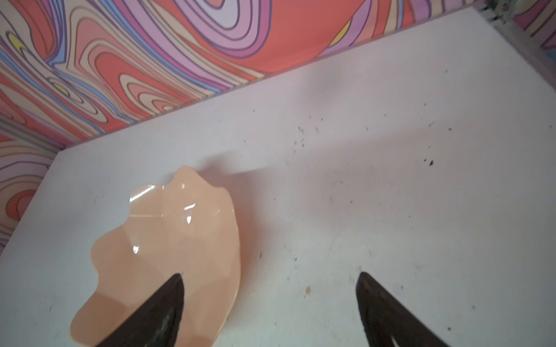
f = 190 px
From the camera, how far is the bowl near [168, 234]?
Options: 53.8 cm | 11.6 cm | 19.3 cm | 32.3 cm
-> 32.3 cm
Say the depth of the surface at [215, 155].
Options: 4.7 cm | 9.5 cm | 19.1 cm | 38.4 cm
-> 38.4 cm
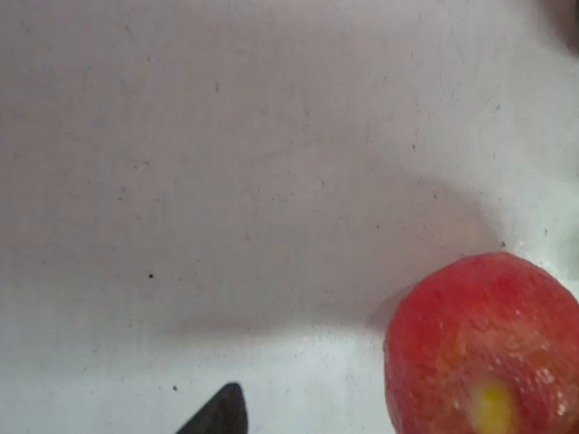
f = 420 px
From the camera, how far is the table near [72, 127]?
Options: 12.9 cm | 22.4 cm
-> 12.9 cm
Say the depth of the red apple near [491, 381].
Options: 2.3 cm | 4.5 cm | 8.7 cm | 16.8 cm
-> 8.7 cm
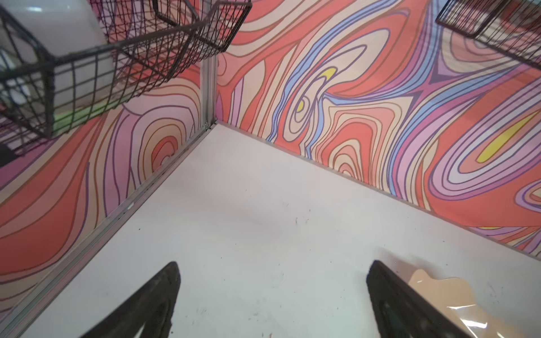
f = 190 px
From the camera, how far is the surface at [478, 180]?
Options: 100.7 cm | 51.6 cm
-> 51.6 cm
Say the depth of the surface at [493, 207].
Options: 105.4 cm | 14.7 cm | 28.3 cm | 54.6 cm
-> 54.6 cm
